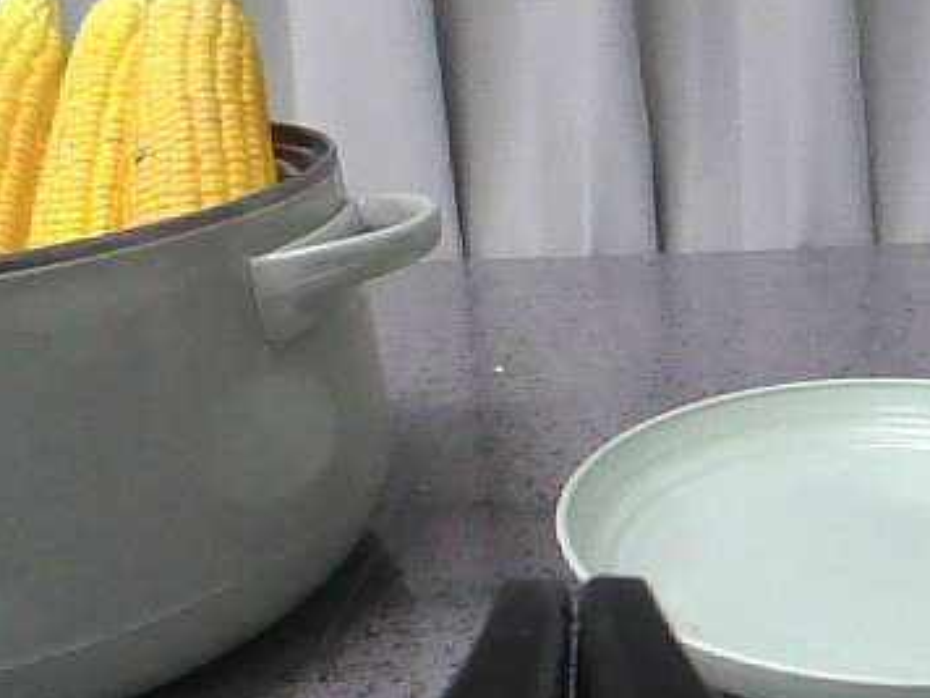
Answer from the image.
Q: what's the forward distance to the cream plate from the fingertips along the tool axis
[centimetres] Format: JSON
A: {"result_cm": 25.2}
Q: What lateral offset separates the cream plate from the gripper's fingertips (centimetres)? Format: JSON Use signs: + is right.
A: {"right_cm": 9.3}
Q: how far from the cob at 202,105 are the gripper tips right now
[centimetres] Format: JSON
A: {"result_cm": 33.5}
